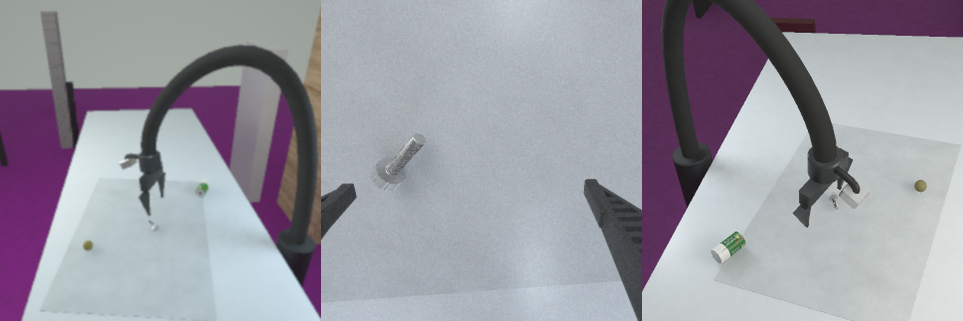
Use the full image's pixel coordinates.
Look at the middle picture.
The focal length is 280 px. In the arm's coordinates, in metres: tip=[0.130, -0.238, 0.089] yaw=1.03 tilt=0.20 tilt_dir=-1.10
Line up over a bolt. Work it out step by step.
Bolt: pixel (391, 171)
Spot straight below the gripper: (484, 143)
Error right in the image ≈ -0.055 m
Error up in the image ≈ -0.014 m
Image right, in the arm's axes = (cos(yaw), sin(yaw)) = (cos(1.03), sin(1.03)) = (0.515, 0.857)
Image up, in the arm's axes = (-sin(yaw), cos(yaw)) = (-0.857, 0.515)
Move = error right · image right + error up · image up = -0.055 · (0.515, 0.857) + (-0.014) · (-0.857, 0.515) = (-0.016, -0.054) m
New position = tip + move = (0.130, -0.238) + (-0.016, -0.054) = (0.114, -0.292) m
Length of the move = √((-0.016)² + (-0.054)²) = 0.056 m
Lined up before moving (within 0.02 m)? 0.056 ≥ 0.02, so no
